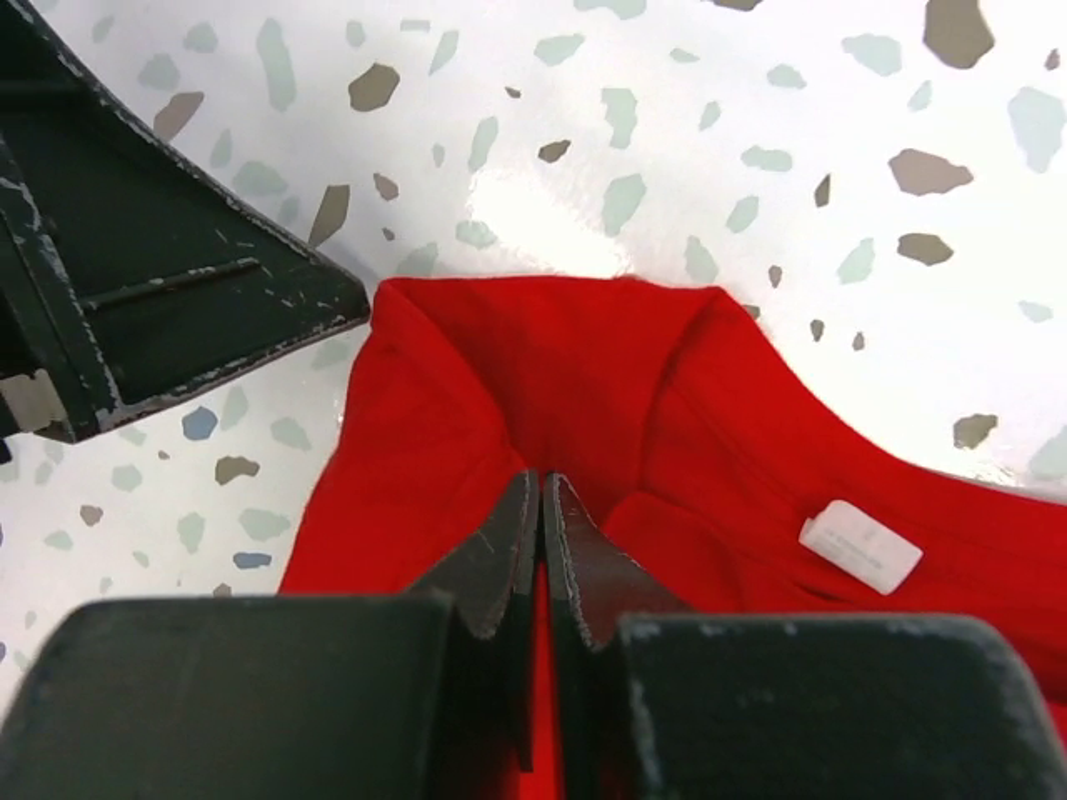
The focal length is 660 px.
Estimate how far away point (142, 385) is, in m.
0.131
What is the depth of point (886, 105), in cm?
18.0
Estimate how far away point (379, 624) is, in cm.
3.3
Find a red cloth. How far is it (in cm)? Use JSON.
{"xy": [636, 387], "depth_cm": 19.0}
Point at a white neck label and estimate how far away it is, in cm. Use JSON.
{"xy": [842, 534], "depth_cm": 17.3}
